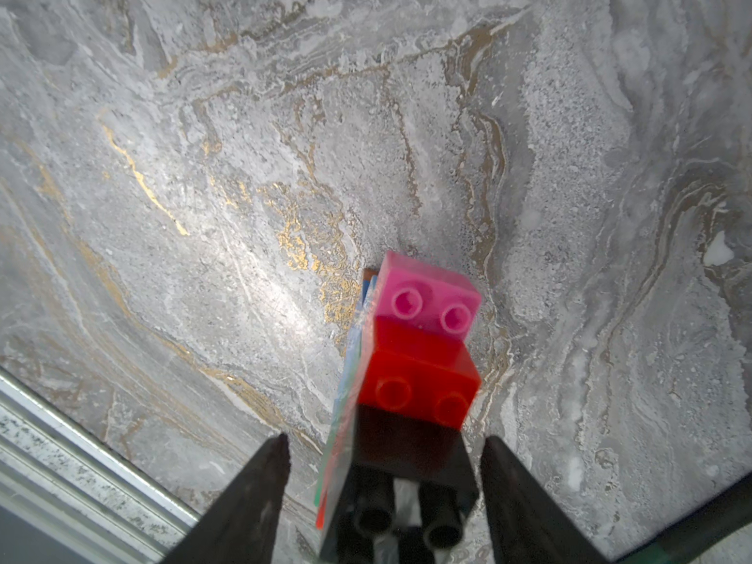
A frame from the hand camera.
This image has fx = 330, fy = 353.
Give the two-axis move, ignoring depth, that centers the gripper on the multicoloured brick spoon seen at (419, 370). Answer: 1.0 cm to the right; 1.8 cm up
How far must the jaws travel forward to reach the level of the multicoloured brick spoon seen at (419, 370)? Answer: Approximately 1.5 cm
